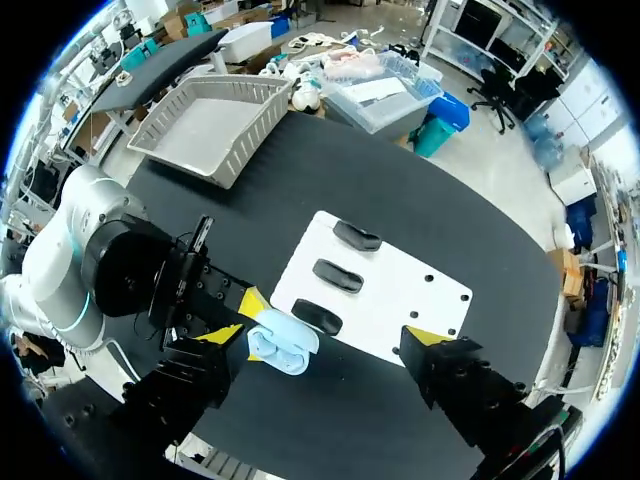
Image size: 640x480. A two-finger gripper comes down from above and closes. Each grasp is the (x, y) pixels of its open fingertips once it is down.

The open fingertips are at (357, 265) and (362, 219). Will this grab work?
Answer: Yes

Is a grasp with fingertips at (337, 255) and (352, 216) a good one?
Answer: Yes

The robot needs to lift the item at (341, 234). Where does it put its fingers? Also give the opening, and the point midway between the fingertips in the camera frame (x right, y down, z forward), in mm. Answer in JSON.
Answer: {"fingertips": [[347, 254], [361, 225]], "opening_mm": 49, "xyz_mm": [44, -16, 303]}

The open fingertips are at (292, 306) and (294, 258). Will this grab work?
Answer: No

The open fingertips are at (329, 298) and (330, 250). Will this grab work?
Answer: Yes

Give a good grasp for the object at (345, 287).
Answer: [[328, 292], [344, 261]]

